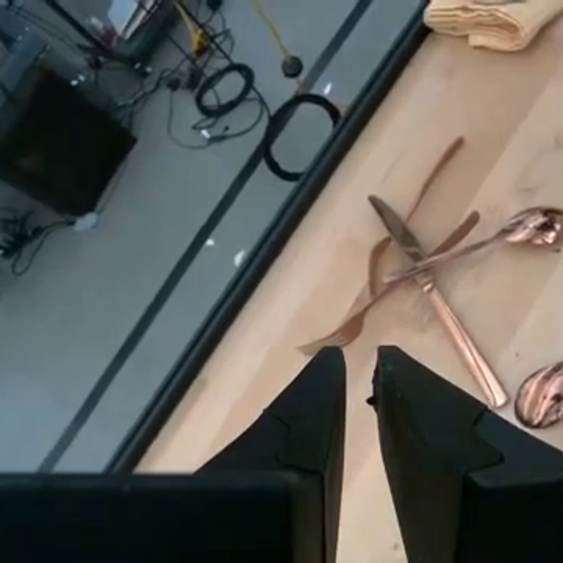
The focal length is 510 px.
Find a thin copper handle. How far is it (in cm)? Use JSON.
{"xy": [473, 358], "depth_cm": 39.8}
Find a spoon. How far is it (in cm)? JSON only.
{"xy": [549, 388], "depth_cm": 36.0}
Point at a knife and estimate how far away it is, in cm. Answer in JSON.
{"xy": [393, 221], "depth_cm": 48.1}
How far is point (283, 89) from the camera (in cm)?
205.9
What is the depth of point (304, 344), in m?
0.485
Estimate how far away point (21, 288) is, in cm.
254.1
